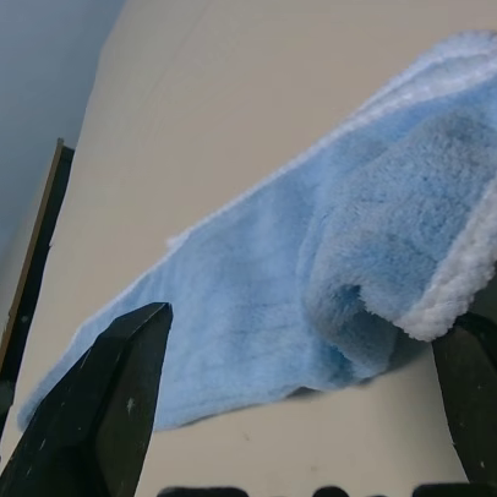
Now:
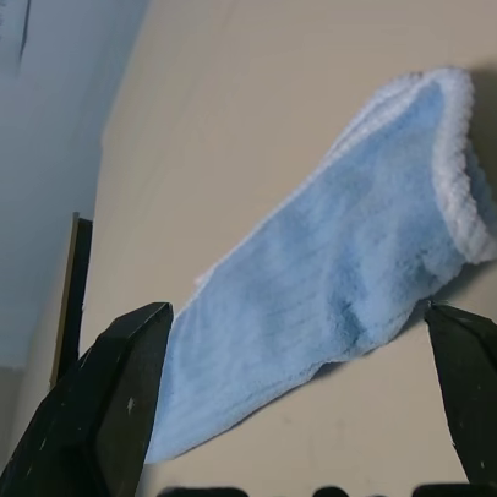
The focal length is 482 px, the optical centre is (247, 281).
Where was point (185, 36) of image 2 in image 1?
out of view
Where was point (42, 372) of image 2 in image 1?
[3, 302]
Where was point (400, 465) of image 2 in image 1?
out of view
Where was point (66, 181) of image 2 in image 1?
[56, 105]
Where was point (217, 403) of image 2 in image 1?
[166, 394]
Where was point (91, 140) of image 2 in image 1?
[87, 64]
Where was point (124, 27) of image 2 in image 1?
out of view
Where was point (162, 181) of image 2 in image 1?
[151, 120]
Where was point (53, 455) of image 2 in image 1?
on the gripper
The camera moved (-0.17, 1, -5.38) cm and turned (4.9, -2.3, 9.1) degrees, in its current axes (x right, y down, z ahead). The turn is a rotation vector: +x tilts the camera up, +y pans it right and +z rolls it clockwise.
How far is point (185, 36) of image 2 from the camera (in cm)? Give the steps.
Match in image 1: out of view, so can't triangulate
Estimated depth ≈ 69.2 cm
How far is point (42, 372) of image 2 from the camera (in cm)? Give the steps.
Match in image 1: (3, 302)
Lens distortion: small
With the camera's turn undone = (3, 302) rotated by (-4.9, 2.3, -9.1) degrees = (34, 379)
Parallax in x = 34 - 42 = -8 px, too small to triangulate
Estimated depth ≈ 155.9 cm
